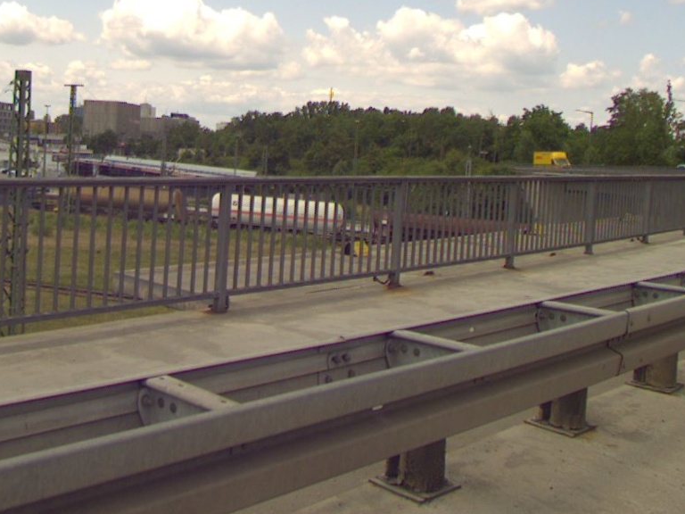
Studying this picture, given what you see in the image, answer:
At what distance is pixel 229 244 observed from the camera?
665 centimetres

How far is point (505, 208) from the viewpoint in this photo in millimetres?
10267

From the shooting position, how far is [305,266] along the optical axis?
920 centimetres

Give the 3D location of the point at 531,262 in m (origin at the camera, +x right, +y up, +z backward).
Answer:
(2.10, -0.03, -10.92)

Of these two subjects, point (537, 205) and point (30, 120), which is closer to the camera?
point (537, 205)

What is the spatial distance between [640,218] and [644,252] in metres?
1.31

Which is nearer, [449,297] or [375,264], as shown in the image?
[449,297]

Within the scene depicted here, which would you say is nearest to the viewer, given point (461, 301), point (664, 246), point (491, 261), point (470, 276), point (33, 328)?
point (461, 301)

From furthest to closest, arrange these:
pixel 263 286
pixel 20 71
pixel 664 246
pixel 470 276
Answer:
1. pixel 20 71
2. pixel 664 246
3. pixel 470 276
4. pixel 263 286

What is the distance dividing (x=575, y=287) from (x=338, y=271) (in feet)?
7.46

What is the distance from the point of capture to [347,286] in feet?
26.8

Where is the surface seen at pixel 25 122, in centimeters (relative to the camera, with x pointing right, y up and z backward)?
(-921, 373, -2461)

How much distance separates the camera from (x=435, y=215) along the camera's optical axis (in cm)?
904

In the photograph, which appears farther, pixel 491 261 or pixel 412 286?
pixel 491 261

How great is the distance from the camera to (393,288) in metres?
8.29

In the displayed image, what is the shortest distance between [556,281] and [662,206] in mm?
5915

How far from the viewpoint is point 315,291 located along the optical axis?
7.81 meters

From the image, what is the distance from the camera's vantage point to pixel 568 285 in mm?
9470

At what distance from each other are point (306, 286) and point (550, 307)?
205 centimetres

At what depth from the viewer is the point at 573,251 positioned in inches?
485

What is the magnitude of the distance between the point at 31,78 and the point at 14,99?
81 cm

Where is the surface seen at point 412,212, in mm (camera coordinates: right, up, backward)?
(622, 407, -8621)

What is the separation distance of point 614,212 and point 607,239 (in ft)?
1.22
